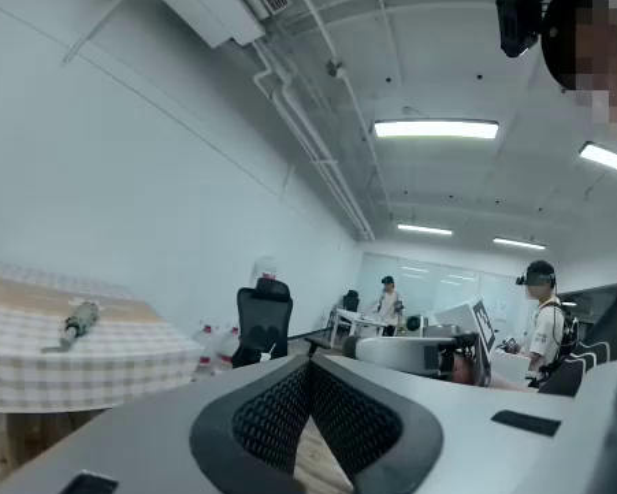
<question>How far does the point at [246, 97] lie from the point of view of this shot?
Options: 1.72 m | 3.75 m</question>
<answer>1.72 m</answer>
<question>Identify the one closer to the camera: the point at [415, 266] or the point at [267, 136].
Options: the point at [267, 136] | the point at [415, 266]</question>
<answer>the point at [267, 136]</answer>
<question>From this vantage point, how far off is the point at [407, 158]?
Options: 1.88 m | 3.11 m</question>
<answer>3.11 m</answer>
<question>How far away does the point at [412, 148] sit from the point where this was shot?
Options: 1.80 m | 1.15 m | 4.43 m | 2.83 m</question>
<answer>2.83 m</answer>
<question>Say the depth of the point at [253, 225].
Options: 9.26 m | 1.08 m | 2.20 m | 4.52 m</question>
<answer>2.20 m</answer>
